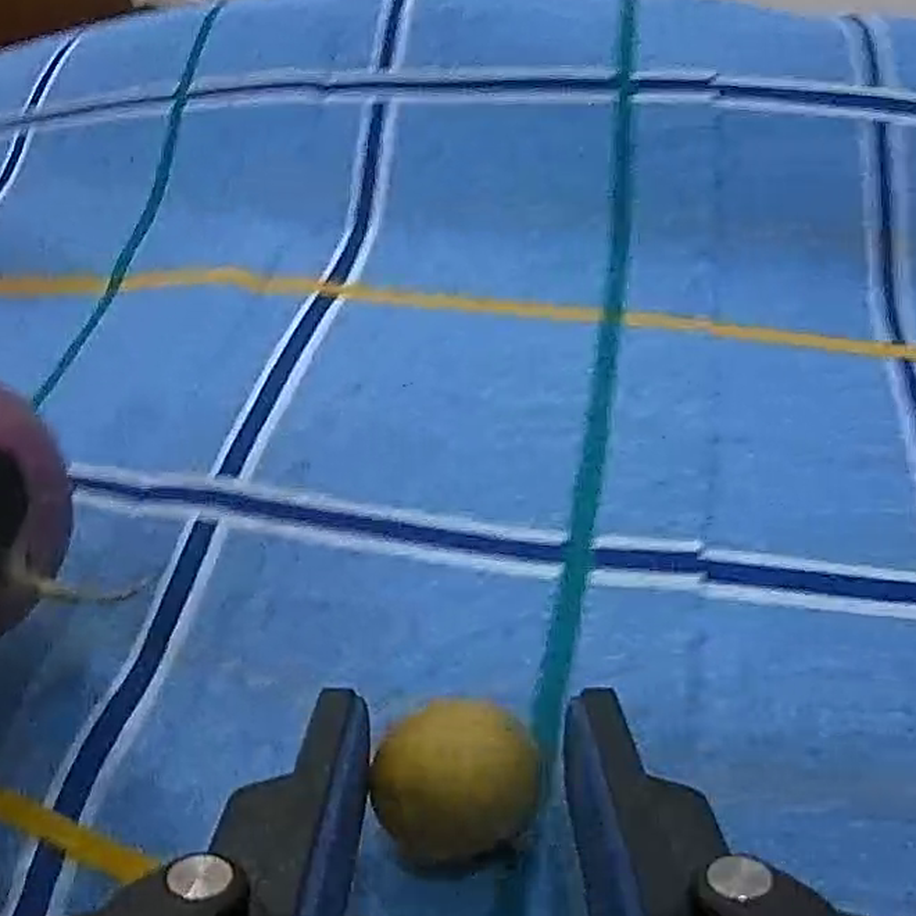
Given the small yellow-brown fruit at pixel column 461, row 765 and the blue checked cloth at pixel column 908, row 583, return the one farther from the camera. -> The blue checked cloth sits farther back.
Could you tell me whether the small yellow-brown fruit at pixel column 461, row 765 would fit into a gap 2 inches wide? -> yes
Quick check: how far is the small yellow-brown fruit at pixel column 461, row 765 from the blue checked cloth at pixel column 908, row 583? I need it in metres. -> 0.095 metres
